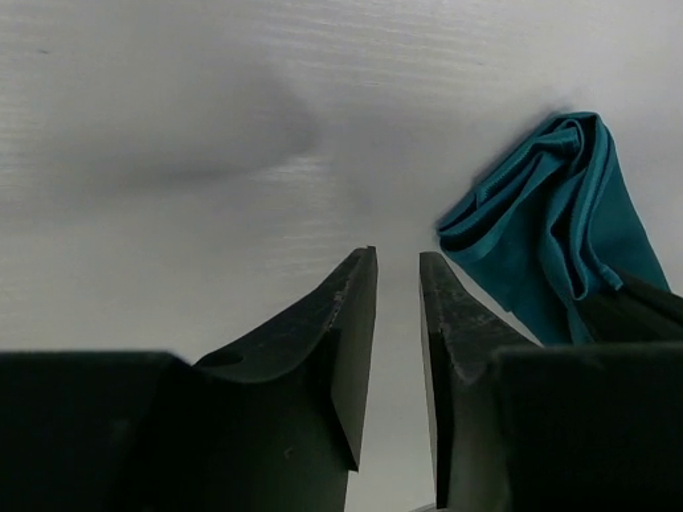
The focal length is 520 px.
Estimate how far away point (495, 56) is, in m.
0.196
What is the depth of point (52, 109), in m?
0.137
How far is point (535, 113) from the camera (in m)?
0.218
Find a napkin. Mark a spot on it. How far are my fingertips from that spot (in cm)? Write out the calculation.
Where the fingertips would meet: pixel (396, 258), depth ≈ 14.9 cm
Napkin: pixel (559, 208), depth ≈ 20.4 cm
Ahead = object depth - fingertip depth = 20.4 - 14.9 = 5.5 cm
Right of the fingertips ≈ 6.2 cm
Down from the fingertips ≈ -1.4 cm
Straight-line distance = √(ahead² + right² + down²) = √(5.5² + 6.2² + (-1.4)²) = 8.4 cm
